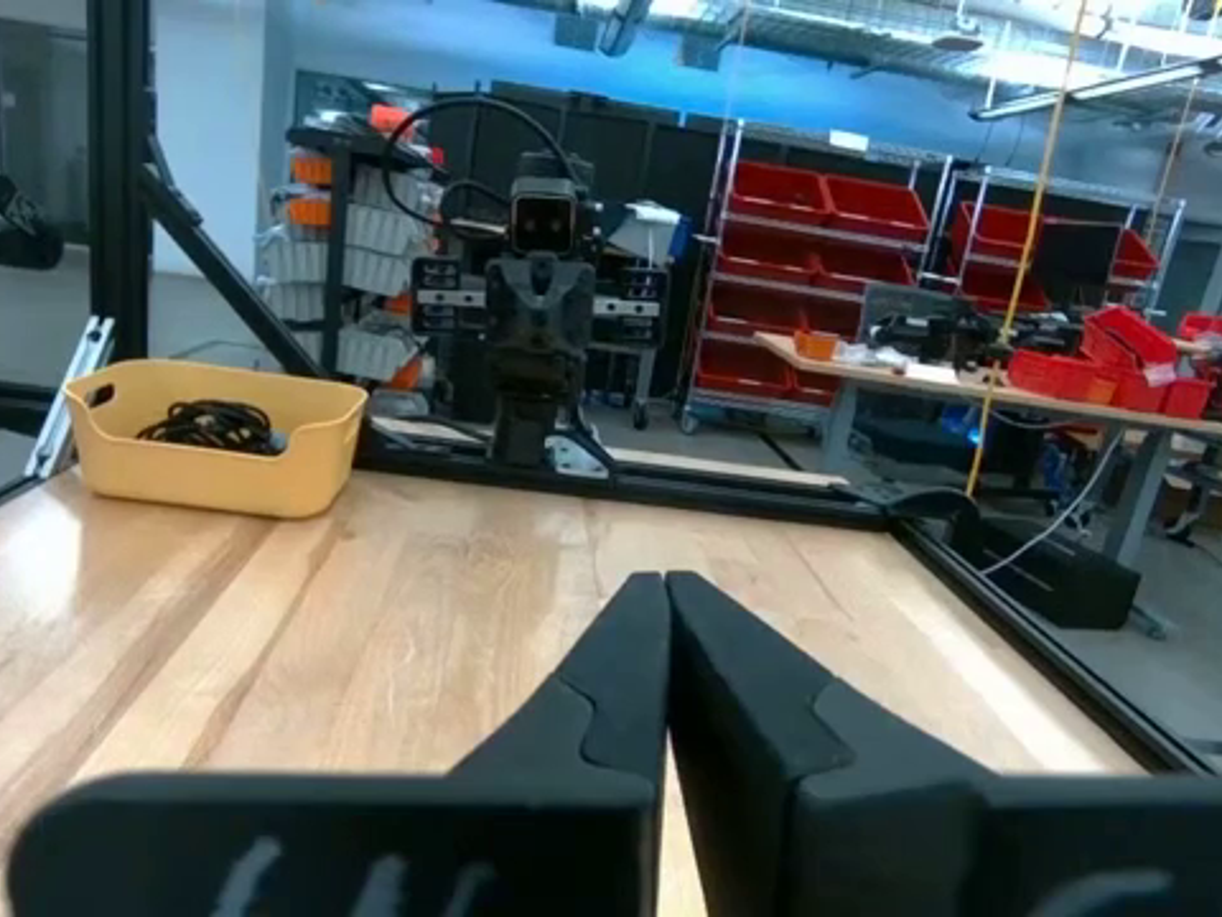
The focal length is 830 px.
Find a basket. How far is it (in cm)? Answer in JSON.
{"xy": [283, 485], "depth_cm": 58.7}
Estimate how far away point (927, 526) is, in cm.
75.8
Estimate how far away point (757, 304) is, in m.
4.160
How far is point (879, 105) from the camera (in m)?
4.740
